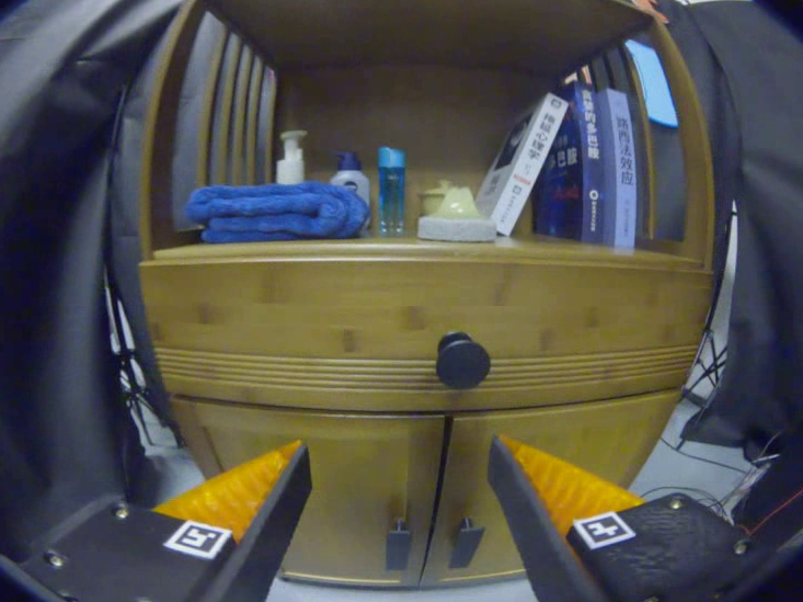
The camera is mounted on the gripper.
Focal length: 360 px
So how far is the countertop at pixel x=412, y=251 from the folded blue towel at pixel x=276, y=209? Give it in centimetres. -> about 13.9 centimetres
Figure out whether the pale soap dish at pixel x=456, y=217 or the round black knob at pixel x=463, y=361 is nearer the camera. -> the round black knob
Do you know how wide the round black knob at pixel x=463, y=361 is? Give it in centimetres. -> about 3.8 centimetres
